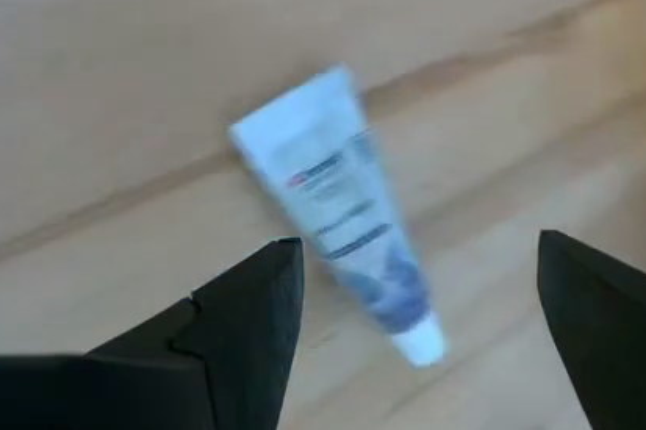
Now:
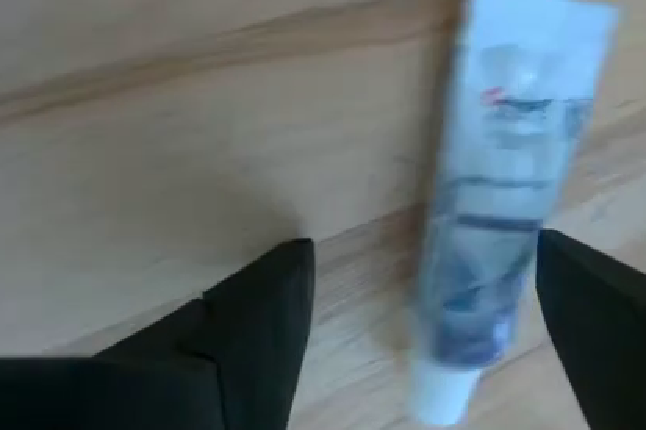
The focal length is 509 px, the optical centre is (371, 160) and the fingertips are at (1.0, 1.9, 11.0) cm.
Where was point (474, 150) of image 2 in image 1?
[311, 212]
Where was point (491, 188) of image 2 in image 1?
[337, 227]
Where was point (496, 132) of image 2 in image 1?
[316, 193]
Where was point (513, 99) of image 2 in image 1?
[310, 170]
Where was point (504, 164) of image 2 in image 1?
[335, 209]
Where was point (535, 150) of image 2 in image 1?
[348, 188]
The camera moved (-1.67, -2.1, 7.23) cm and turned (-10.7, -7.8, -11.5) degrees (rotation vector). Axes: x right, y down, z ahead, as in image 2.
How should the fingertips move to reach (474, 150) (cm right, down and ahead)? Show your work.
In image 1: (311, 212)
Lens distortion: small
With the camera's turn undone = (311, 212) rotated by (10.7, 7.8, 11.5) degrees = (381, 111)
Shift in x = 381 − 474 = -93 px
Pixels from centre = 381 − 371 = 10 px
Depth = (focal length × move right − pixels from centre × move ahead) ÷ shift = (509 × (-1.67) − 10 × 7.23) ÷ (-93) = (-850.03 − 72.3) ÷ (-93) = -922.33 ÷ (-93) = 9.9 cm
Right of the camera = (x − centre x) × depth ÷ focal length = (474 − 371) × 9.9 ÷ 509 = 2.0 cm
Down from the camera = (y − centre y) × depth ÷ focal length = (150 − 160) × 9.9 ÷ 509 = -0.2 cm
From the fingertips = (right, down, depth) − fingertips = (2.0, -0.2, 9.9) − (1.0, 1.9, 11.0) = (1.0, -2.1, -1.1) cm
Between the fingers? no
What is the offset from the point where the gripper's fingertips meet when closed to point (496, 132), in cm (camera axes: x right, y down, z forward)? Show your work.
In image 1: (316, 193)
Lens distortion: small
With the camera's turn undone = (316, 193) rotated by (10.7, 7.8, 11.5) degrees = (389, 93)
Shift in x = 389 − 496 = -107 px
Pixels from centre = 389 − 371 = 18 px
Depth = (focal length × move right − pixels from centre × move ahead) ÷ shift = (509 × (-1.67) − 18 × 7.23) ÷ (-107) = (-850.03 − 130.14) ÷ (-107) = -980.17 ÷ (-107) = 9.2 cm
Right of the camera = (x − centre x) × depth ÷ focal length = (496 − 371) × 9.2 ÷ 509 = 2.3 cm
Down from the camera = (y − centre y) × depth ÷ focal length = (132 − 160) × 9.2 ÷ 509 = -0.5 cm
From the fingertips = (right, down, depth) − fingertips = (2.3, -0.5, 9.2) − (1.0, 1.9, 11.0) = (1.3, -2.4, -1.8) cm
Between the fingers? no
